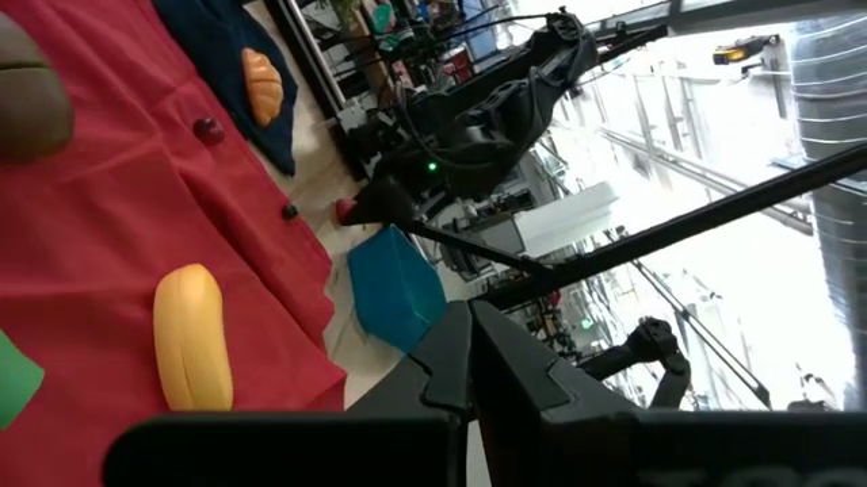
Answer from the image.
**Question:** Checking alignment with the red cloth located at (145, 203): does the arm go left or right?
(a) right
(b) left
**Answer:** (b) left

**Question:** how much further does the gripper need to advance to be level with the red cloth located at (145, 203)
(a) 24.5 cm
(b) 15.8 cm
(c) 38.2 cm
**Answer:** (b) 15.8 cm

